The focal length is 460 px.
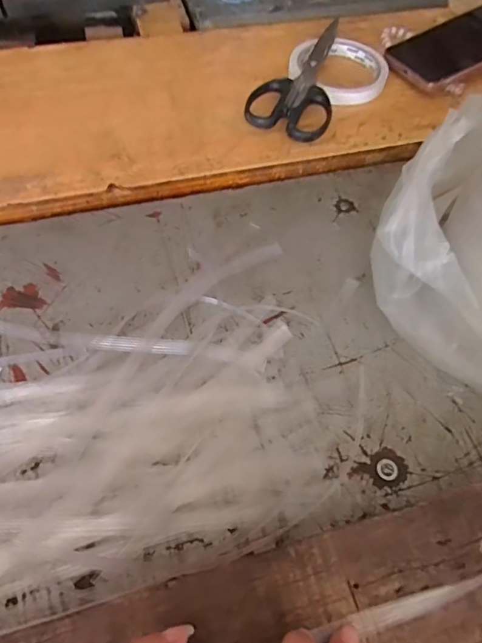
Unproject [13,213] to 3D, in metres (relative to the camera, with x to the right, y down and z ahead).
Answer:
(-0.177, -0.084, 0.359)

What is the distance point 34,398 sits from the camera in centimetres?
28.4

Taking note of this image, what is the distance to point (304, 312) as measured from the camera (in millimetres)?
329

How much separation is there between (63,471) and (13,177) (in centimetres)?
24.1

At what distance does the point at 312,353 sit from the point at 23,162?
0.911 feet

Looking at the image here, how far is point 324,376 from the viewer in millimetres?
304

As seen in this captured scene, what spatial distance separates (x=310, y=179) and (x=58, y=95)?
9.62 inches

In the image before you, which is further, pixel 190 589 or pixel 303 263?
pixel 303 263

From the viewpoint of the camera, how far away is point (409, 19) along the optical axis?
1.724 ft

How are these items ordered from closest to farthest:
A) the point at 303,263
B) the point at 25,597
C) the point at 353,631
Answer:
the point at 353,631, the point at 25,597, the point at 303,263

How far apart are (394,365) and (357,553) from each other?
13.8 cm

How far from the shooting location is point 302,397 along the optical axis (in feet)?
0.960

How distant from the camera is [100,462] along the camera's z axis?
25.8cm

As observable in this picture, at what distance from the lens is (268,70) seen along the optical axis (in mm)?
462

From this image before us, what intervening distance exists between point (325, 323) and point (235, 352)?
69mm

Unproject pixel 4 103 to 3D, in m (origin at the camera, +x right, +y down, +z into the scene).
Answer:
(-0.214, -0.197, 0.418)

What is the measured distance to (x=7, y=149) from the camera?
1.254 ft

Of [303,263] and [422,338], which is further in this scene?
[303,263]

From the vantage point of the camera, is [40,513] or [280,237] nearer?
[40,513]

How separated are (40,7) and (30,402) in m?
0.452

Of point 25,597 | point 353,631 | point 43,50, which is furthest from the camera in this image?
point 43,50

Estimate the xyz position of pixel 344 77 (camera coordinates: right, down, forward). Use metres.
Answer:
(0.104, -0.244, 0.464)

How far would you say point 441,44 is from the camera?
0.514 meters
